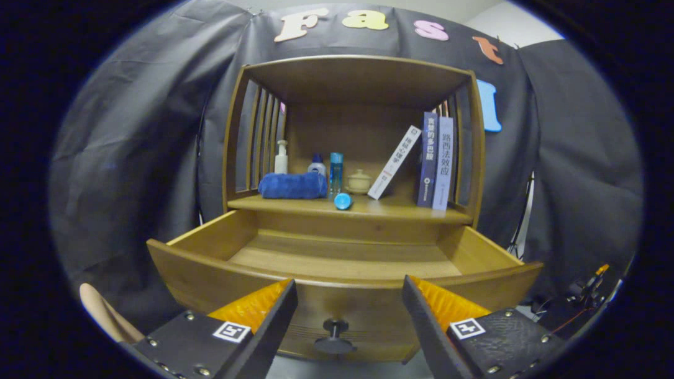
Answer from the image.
Q: What's the camera depth reading for the square coded marker at pixel (232, 331)? Round it. Say it as you would aloud.
A: two inches
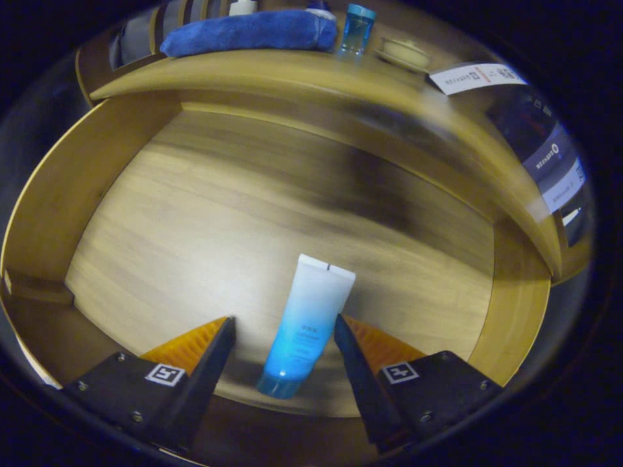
Q: What's the camera depth reading for the point at (267, 168)? Round it. Say it as you would aloud.
A: eight inches
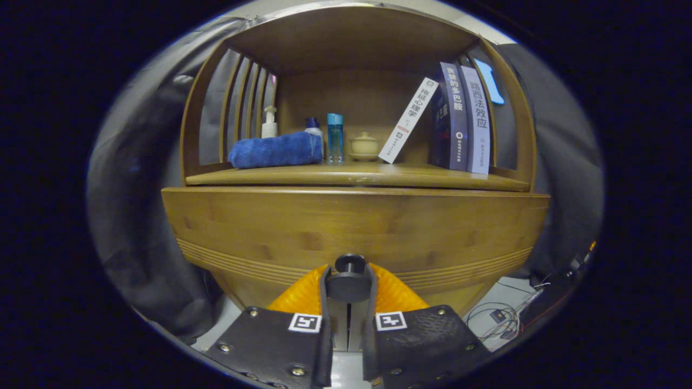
Q: What's the camera depth reading for the round black drawer knob at pixel (349, 281)? Round it. Say it as you would aloud.
A: four inches
